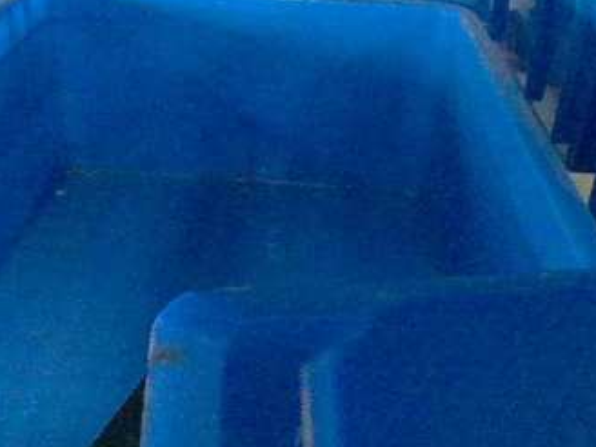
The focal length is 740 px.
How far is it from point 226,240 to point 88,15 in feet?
0.627

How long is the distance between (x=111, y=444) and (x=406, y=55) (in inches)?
18.73

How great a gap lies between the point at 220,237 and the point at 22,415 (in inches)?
7.38

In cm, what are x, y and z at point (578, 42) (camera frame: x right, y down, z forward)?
(22.9, -14.8, 58.2)

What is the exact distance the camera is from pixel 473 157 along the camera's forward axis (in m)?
0.423

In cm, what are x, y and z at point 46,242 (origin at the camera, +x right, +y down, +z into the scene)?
(-17.2, 1.3, 51.3)

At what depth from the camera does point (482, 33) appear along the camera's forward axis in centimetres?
46.8

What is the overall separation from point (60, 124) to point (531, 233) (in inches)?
15.13

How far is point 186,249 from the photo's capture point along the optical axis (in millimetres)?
518

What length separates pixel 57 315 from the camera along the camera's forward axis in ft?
1.498

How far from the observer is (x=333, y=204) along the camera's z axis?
565 mm

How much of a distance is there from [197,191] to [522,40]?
0.402 metres

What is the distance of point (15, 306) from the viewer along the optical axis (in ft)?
1.504

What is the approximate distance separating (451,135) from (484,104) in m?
0.074

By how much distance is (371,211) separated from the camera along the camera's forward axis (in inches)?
22.02

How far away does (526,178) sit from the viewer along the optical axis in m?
0.327

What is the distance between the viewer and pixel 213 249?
0.520 meters

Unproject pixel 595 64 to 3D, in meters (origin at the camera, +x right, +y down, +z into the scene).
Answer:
(0.231, -0.124, 0.555)
